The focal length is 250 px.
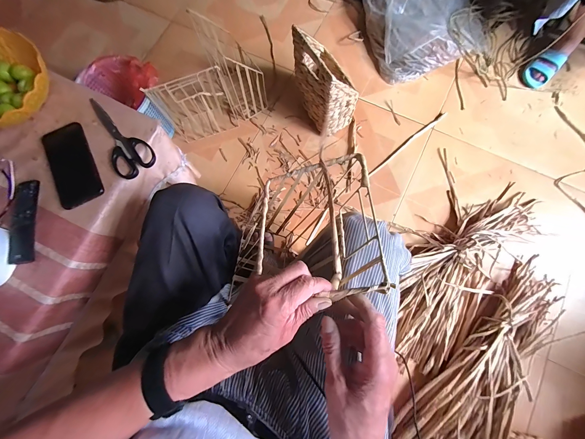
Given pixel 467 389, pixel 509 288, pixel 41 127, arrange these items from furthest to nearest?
pixel 509 288 > pixel 467 389 > pixel 41 127

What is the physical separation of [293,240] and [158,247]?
534 mm

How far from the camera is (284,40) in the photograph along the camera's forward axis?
102.1 centimetres

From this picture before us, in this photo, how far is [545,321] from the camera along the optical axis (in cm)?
76.8

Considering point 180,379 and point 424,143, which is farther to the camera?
point 424,143

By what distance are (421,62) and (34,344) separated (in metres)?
1.337

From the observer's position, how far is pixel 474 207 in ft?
2.831

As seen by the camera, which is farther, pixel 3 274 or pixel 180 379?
pixel 3 274

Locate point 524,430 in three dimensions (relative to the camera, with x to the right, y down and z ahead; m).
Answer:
(0.684, 0.622, 0.726)

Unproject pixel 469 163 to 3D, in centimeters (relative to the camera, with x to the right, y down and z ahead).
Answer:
(64.9, -20.5, 90.1)

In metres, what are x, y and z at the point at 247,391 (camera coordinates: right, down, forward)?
(-0.061, 0.232, 0.333)

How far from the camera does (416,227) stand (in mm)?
853

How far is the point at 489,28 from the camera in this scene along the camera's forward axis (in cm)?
100.6

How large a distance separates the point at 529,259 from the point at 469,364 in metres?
0.415

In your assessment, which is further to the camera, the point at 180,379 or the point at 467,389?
the point at 467,389

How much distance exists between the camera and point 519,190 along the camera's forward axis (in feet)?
2.883

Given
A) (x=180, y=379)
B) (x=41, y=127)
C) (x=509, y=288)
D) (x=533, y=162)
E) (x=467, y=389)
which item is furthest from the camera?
(x=533, y=162)

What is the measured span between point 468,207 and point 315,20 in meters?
0.957

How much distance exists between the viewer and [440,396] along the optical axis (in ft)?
2.341

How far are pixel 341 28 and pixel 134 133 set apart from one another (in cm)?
98.4

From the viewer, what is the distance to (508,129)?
935 millimetres

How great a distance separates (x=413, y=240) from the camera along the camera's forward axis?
0.836m

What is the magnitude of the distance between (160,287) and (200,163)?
670 mm
